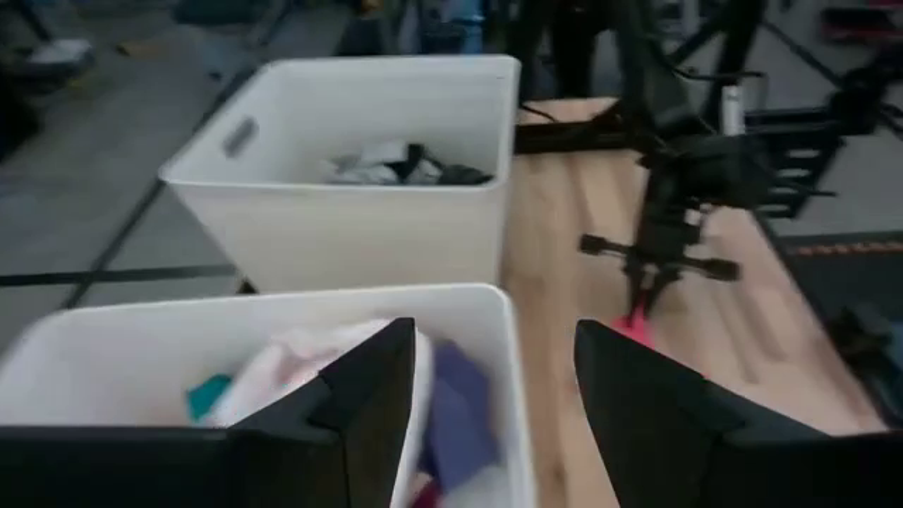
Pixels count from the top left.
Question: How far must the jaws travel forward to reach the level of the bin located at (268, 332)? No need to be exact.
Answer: About 0.23 m

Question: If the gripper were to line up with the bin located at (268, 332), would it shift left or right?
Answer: Left

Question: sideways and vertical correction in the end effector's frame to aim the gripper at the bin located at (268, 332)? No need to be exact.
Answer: Left 0.16 m, down 0.13 m

